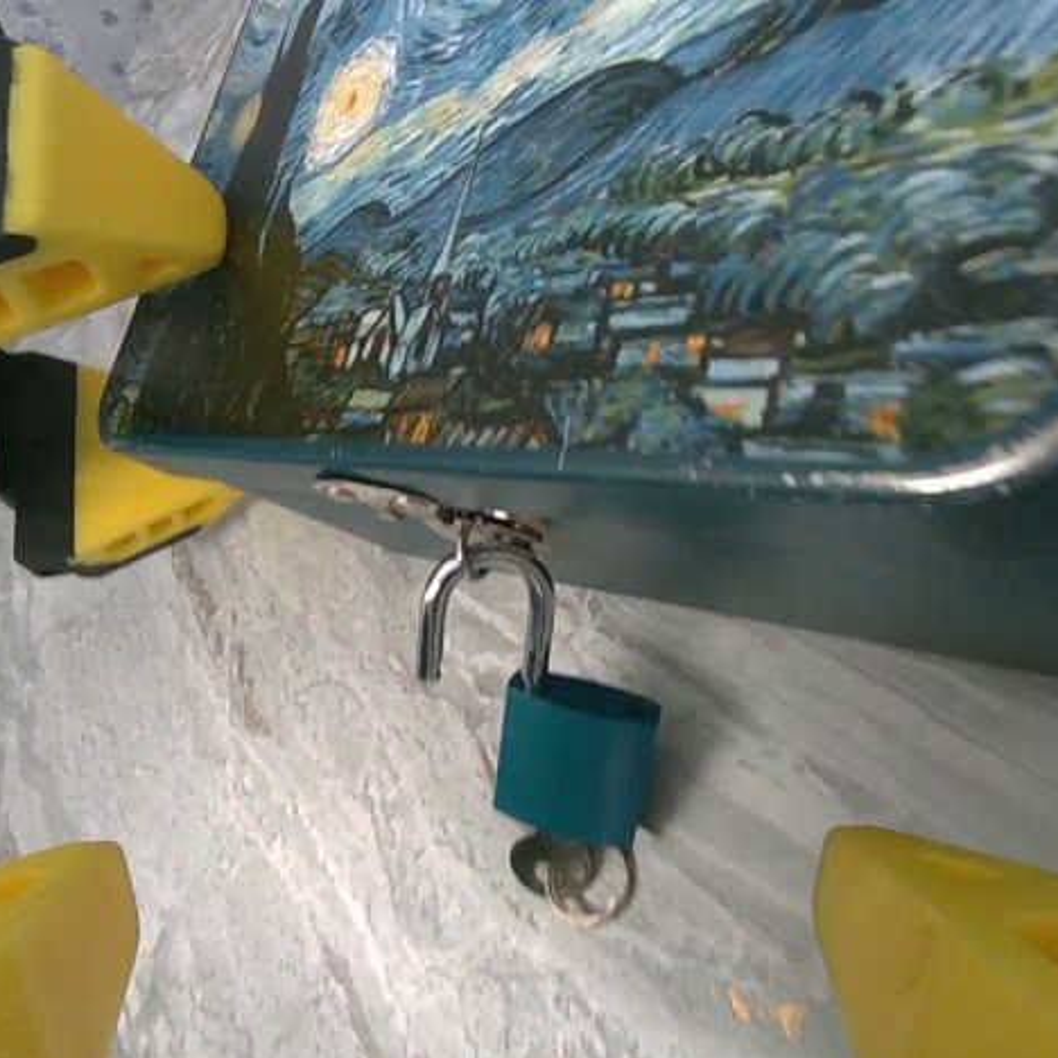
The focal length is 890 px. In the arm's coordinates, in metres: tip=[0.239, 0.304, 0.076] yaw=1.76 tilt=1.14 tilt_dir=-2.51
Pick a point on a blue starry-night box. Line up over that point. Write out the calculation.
Blue starry-night box: pixel (710, 204)
Where the gripper would land: (751, 920)
Gap right in the picture ≈ 0.047 m (as if seen from straight overhead; perspective puts the point's pixel left of the landing spot)
Gap up in the picture ≈ 0.051 m
Picture right, in the arm's axes = (cos(yaw), sin(yaw)) = (cos(1.76), sin(1.76)) = (-0.188, 0.982)
Picture up, in the arm's axes = (-sin(yaw), cos(yaw)) = (-0.982, -0.188)
Move = gap right × picture right + gap up × picture up = 0.047 × (-0.188, 0.982) + 0.051 × (-0.982, -0.188) = (-0.059, 0.037) m
Goal = tip + move = (0.239, 0.304) + (-0.059, 0.037) = (0.180, 0.341) m
Distance to move = √((-0.059)² + 0.037²) = 0.070 m
Already lined up (within 0.02 m)? 0.070 ≥ 0.02, so no
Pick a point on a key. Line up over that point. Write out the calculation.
Key: pixel (570, 871)
Where the gripper would land: (751, 920)
Gap right in the picture ≈ -0.031 m
Gap up in the picture ≈ 0.011 m
Picture right, in the arm's axes = (cos(yaw), sin(yaw)) = (cos(1.76), sin(1.76)) = (-0.188, 0.982)
Picture up, in the arm's axes = (-sin(yaw), cos(yaw)) = (-0.982, -0.188)
Move = gap right × picture right + gap up × picture up = -0.031 × (-0.188, 0.982) + 0.011 × (-0.982, -0.188) = (-0.005, -0.033) m
Goal = tip + move = (0.239, 0.304) + (-0.005, -0.033) = (0.234, 0.271) m
Distance to move = √((-0.005)² + (-0.033)²) = 0.033 m
Already lined up (within 0.02 m)? 0.033 ≥ 0.02, so no
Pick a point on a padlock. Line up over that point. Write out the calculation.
Padlock: pixel (575, 758)
Where the gripper would land: (751, 920)
Gap right in the picture ≈ -0.010 m
Gap up in the picture ≈ 0.022 m
Picture right, in the arm's axes = (cos(yaw), sin(yaw)) = (cos(1.76), sin(1.76)) = (-0.188, 0.982)
Picture up, in the arm's axes = (-sin(yaw), cos(yaw)) = (-0.982, -0.188)
Move = gap right × picture right + gap up × picture up = -0.010 × (-0.188, 0.982) + 0.022 × (-0.982, -0.188) = (-0.020, -0.014) m
Goal = tip + move = (0.239, 0.304) + (-0.020, -0.014) = (0.219, 0.290) m
Distance to move = √((-0.020)² + (-0.014)²) = 0.024 m
Already lined up (within 0.02 m)? 0.024 ≥ 0.02, so no
